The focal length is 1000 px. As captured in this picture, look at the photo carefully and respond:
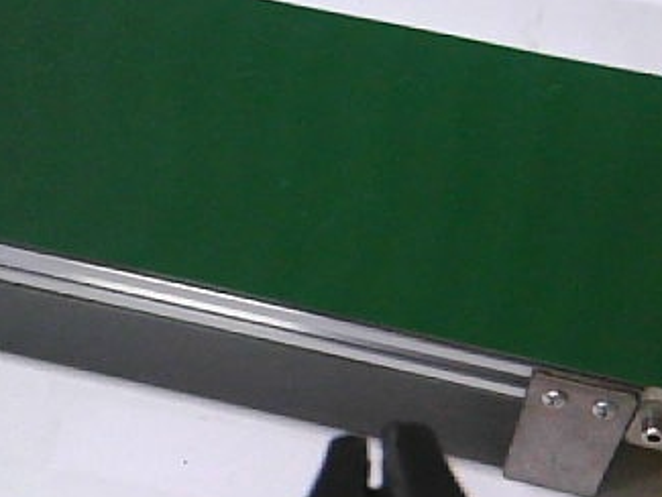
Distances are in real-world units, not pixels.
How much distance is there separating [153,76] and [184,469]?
14.8 cm

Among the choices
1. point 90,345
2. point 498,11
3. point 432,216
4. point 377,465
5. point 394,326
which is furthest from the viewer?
point 498,11

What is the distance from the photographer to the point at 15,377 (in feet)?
1.264

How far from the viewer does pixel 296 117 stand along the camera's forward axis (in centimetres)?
37.7

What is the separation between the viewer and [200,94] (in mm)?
384

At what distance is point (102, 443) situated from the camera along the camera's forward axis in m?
0.369

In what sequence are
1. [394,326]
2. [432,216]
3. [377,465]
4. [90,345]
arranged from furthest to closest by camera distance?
[90,345]
[432,216]
[394,326]
[377,465]

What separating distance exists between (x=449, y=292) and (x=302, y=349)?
0.172ft

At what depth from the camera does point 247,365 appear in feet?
1.169

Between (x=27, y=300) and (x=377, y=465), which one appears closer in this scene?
(x=377, y=465)

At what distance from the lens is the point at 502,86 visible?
0.390m

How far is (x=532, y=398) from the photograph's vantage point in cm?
32.1

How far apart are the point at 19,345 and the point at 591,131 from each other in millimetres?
231

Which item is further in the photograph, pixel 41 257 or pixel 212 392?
pixel 212 392

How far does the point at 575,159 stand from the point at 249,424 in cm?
15.6

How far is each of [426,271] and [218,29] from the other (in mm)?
144

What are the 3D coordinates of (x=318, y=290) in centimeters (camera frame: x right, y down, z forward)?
(-0.4, 1.4, 32.8)

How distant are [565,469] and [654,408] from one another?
5.3 cm

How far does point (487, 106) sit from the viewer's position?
38.3cm

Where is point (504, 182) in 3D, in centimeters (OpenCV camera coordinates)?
(6.2, -2.4, 35.9)

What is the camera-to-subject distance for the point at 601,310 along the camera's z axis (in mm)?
325

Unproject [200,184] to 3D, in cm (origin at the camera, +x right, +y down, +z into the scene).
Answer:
(-4.6, -2.3, 35.5)
